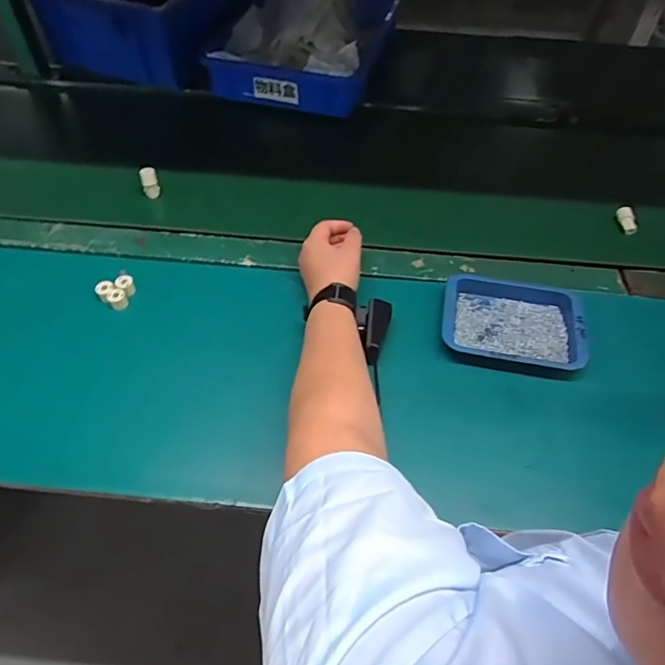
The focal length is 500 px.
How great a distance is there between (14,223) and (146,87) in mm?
371

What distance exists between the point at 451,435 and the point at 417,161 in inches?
25.07

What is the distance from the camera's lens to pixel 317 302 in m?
0.54

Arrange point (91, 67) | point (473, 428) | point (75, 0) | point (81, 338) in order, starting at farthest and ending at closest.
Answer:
point (91, 67), point (75, 0), point (81, 338), point (473, 428)

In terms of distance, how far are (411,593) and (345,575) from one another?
1.20 inches

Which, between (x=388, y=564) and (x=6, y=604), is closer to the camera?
(x=388, y=564)

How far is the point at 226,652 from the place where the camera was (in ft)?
3.35

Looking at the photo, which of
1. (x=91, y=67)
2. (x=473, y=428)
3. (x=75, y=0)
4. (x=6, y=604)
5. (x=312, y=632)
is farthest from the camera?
(x=6, y=604)

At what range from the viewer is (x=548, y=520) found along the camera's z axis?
1.483ft

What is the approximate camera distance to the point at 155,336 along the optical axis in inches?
29.41

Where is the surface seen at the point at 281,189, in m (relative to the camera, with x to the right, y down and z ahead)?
(-0.080, -0.224, 0.786)

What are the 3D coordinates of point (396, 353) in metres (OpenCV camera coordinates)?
(0.073, 0.024, 0.569)

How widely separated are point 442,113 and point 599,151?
29.3 centimetres

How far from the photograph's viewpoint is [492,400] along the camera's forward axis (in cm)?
54.5

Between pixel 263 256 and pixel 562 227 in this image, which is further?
pixel 562 227

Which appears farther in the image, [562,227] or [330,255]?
[562,227]

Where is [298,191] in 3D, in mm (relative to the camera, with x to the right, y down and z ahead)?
(-52, -221, 788)

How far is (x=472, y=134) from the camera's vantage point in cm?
92.6

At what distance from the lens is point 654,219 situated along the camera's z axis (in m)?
0.74

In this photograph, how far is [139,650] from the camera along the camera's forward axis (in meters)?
1.02

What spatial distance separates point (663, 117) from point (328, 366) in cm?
97.6

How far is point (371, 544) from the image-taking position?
23.3cm

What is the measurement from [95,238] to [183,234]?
116 millimetres
